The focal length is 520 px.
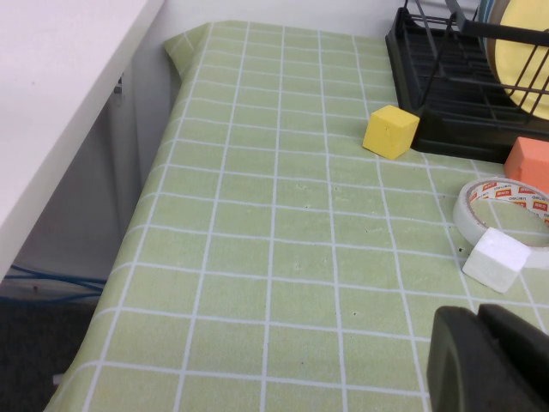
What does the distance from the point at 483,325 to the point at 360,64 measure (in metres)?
0.64

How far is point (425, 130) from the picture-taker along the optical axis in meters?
0.53

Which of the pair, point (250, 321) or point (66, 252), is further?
point (66, 252)

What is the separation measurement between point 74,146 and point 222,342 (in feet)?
0.77

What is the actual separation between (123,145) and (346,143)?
1.551 ft

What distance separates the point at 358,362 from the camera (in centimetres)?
33.6

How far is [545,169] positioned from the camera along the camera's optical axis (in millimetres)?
481

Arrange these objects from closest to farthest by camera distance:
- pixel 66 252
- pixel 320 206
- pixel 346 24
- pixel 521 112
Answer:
pixel 320 206 < pixel 521 112 < pixel 346 24 < pixel 66 252

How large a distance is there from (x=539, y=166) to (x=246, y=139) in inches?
10.92

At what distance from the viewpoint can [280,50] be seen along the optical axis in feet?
2.30

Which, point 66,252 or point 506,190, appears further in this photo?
point 66,252

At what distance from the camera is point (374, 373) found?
33.1 cm

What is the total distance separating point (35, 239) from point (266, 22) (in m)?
0.66

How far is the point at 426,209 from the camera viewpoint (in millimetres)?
466

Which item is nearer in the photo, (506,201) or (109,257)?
(506,201)

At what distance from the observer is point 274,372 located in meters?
0.32

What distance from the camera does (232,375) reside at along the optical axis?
31.9 cm

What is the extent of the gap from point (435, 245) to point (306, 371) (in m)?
0.17

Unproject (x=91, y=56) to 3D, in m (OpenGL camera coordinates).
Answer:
(-0.187, 0.164, -0.543)

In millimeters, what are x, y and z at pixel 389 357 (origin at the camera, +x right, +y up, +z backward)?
(77, -94, -341)

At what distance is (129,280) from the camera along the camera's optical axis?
1.210ft

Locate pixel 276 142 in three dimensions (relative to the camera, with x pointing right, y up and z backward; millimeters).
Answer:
(6, 73, -528)

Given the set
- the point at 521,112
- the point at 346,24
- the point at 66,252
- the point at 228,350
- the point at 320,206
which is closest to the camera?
the point at 228,350
